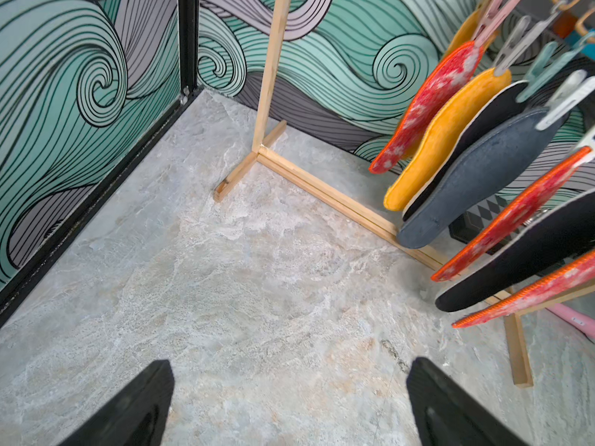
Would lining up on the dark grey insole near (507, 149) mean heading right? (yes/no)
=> Yes.
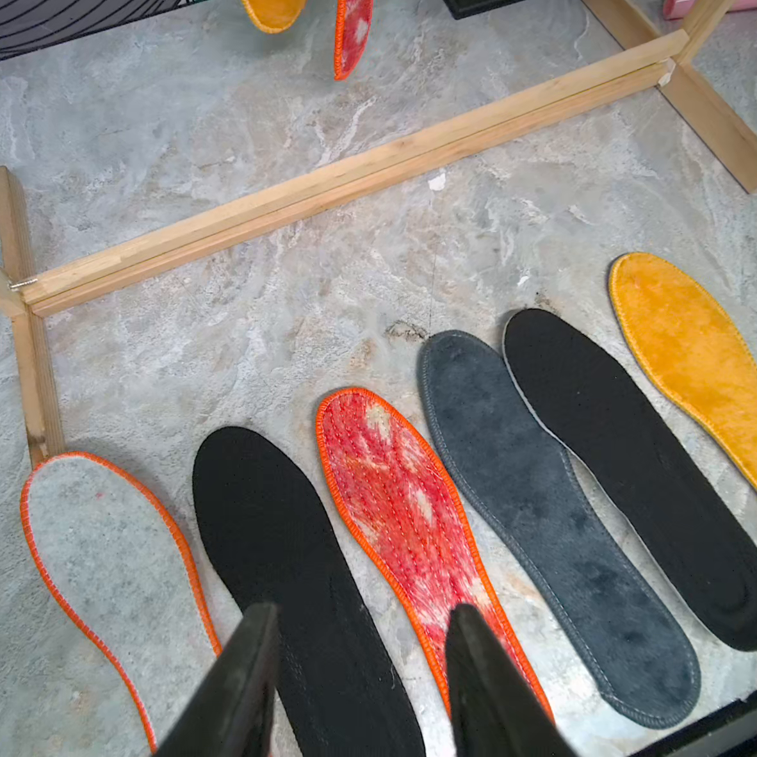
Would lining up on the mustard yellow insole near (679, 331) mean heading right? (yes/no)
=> Yes.
